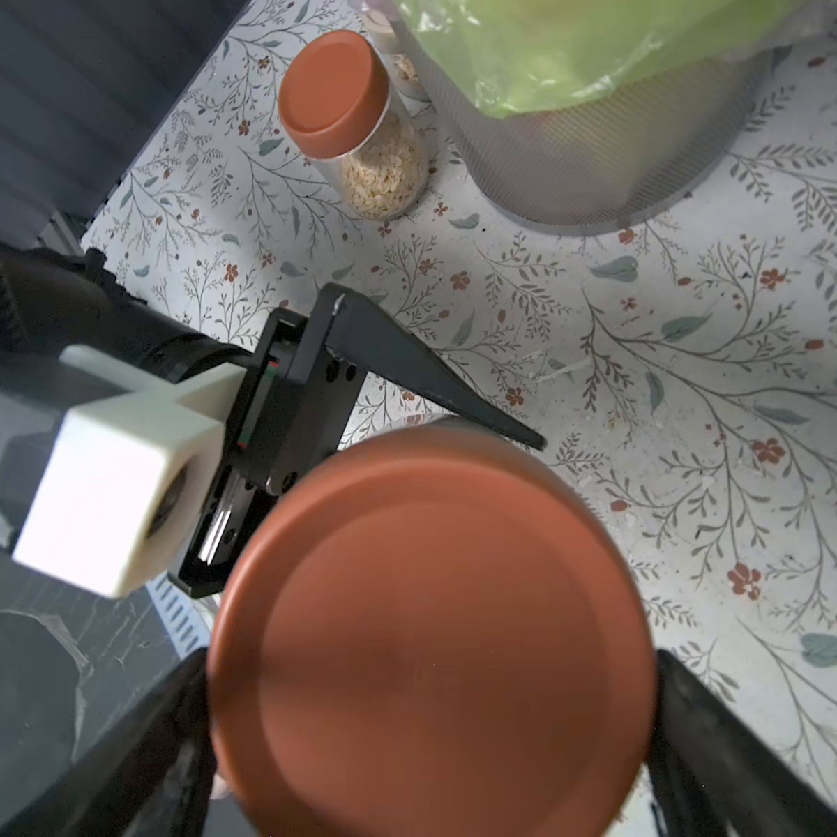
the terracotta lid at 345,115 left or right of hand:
left
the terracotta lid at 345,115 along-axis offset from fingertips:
31.0 centimeters
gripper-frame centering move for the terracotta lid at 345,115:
left 6.6 centimeters; up 11.3 centimeters
